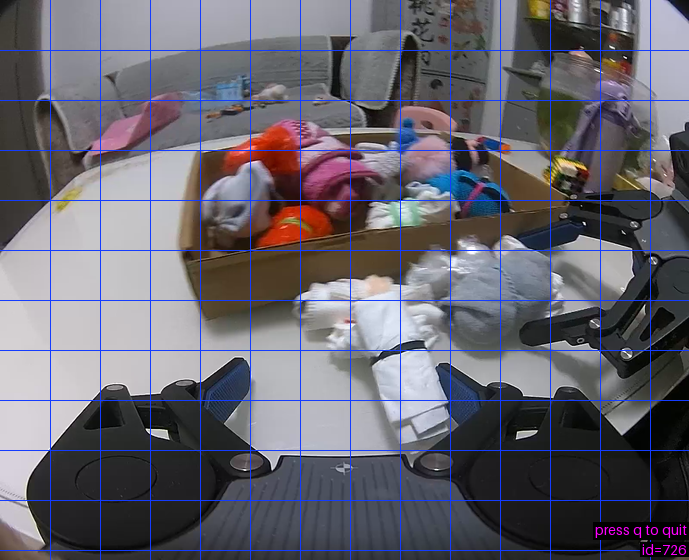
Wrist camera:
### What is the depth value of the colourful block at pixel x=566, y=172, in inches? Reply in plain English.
Estimated at 13.8 inches.

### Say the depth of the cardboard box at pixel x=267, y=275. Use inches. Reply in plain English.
7.2 inches, roughly.

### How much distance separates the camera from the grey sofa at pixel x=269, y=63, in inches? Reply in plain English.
The camera is 50.9 inches from the grey sofa at pixel x=269, y=63.

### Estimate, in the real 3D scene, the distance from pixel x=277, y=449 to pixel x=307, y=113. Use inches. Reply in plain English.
They're about 48.3 inches apart.

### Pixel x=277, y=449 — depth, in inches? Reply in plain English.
The camera is 5.1 inches from pixel x=277, y=449.

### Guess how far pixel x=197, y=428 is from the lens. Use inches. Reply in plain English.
It's 2.7 inches away.

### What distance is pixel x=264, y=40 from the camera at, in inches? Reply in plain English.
Its depth is about 48.5 inches.

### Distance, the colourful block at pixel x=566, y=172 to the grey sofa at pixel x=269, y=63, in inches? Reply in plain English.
I'd say 60.4 inches.

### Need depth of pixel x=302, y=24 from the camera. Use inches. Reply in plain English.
50.7 inches or so.

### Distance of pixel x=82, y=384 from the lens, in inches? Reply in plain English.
5.5 inches from the camera.

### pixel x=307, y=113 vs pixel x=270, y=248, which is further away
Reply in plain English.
Pixel x=307, y=113 lies farther out.

